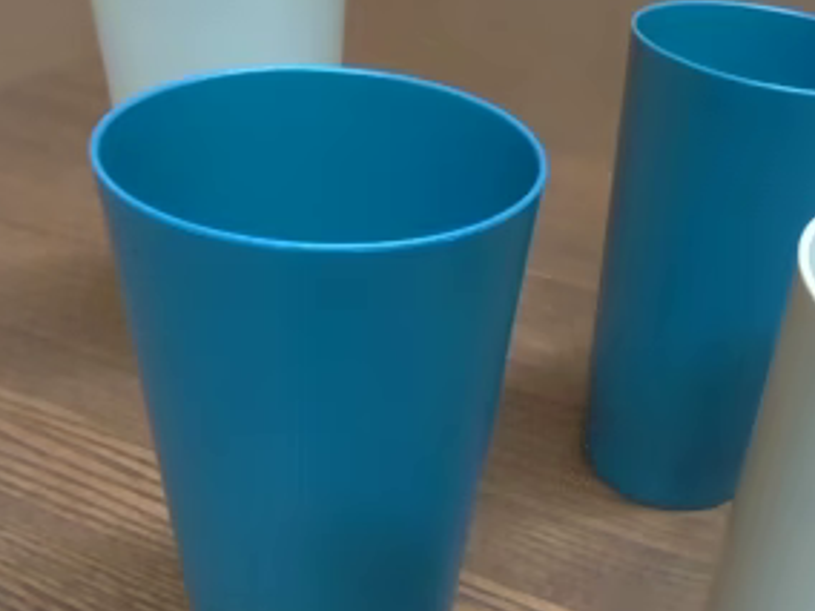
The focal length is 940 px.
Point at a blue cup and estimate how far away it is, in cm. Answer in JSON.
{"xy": [322, 190], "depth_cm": 23.7}
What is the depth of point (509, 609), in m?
0.308
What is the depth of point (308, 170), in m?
0.234
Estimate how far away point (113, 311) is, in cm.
42.0
